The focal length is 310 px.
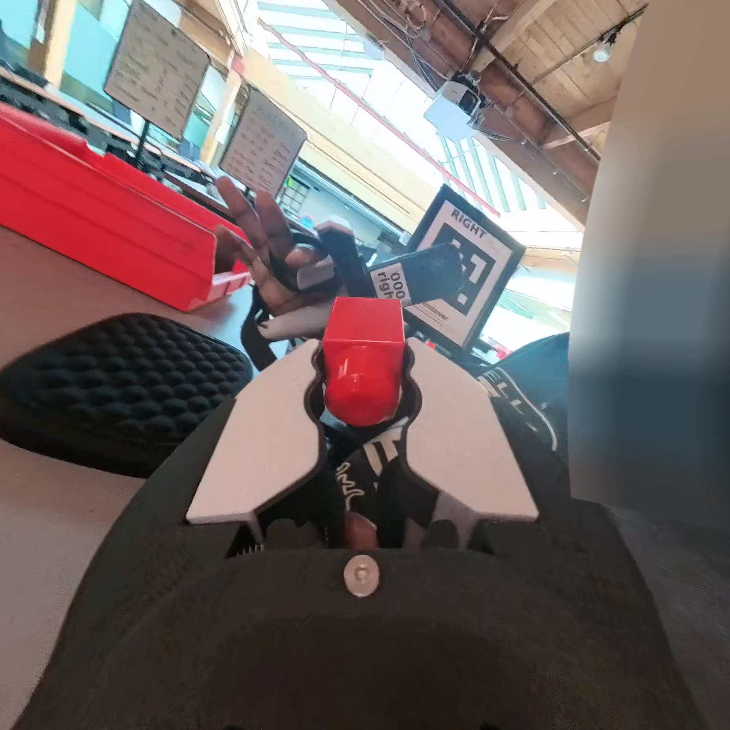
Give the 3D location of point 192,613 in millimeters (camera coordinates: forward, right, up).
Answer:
(45, -26, -37)

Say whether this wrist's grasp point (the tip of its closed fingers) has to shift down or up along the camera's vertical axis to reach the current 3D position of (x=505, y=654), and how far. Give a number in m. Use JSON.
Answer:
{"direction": "down", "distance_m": 0.049}

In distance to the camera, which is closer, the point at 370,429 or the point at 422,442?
the point at 422,442

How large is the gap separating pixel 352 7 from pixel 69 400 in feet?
15.629

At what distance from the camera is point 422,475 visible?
0.070 metres

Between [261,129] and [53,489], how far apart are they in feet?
4.994

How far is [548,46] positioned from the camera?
2915mm

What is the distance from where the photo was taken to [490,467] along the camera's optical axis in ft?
0.234

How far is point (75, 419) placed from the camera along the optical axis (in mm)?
160

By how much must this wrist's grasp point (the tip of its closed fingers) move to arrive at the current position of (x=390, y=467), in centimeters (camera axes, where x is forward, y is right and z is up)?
(11.9, 2.3, -9.8)

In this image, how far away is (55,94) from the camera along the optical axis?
2.051 meters

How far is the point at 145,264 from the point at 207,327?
91 mm

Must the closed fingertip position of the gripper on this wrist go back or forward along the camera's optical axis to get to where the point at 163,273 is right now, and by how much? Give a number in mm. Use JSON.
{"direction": "forward", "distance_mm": 206}

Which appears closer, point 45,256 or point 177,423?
point 177,423

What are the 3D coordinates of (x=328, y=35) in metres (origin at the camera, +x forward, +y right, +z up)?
(4.229, -0.507, 4.544)

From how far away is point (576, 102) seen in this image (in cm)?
331.0

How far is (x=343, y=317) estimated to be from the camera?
12.8 centimetres

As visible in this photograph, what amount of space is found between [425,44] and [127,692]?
15.806 feet

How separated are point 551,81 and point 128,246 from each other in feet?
15.255

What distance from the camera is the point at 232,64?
4.956m

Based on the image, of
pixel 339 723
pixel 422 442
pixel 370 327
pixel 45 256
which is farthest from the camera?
pixel 45 256

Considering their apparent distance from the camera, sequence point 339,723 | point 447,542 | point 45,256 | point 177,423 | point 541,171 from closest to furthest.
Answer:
point 339,723 < point 447,542 < point 177,423 < point 45,256 < point 541,171

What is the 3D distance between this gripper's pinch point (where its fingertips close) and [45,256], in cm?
38.8

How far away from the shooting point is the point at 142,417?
0.182 m

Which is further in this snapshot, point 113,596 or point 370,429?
point 370,429

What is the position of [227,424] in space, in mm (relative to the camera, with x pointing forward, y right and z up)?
(84, -38, -16)

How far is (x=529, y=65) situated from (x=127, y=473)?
4.769 metres
